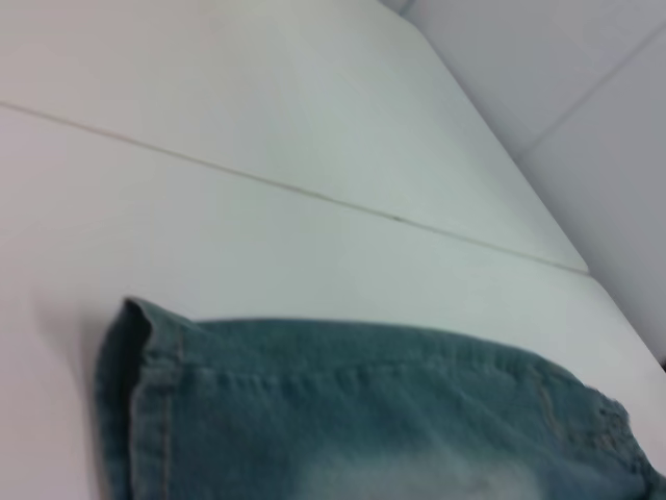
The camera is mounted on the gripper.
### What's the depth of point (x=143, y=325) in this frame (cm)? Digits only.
28.8

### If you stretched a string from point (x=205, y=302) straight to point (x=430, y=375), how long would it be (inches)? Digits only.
6.8

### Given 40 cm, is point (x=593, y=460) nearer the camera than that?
no

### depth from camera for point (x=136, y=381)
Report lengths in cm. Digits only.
28.1

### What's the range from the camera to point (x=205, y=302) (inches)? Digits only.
13.9

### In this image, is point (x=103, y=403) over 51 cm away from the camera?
no

